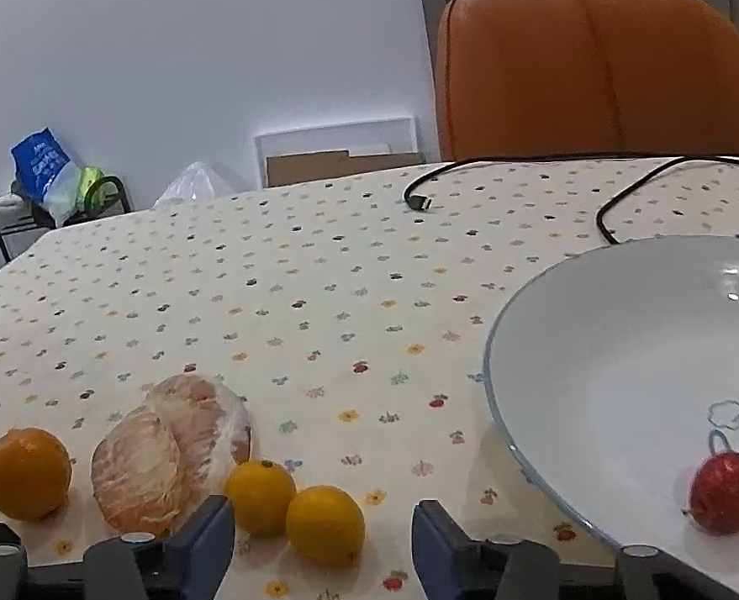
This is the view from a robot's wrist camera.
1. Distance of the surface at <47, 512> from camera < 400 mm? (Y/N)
Y
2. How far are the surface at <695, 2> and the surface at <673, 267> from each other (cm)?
57 cm
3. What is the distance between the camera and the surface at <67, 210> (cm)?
173 cm
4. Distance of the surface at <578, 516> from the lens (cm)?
14 cm
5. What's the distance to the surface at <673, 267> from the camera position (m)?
0.26 m
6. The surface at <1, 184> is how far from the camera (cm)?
193 cm
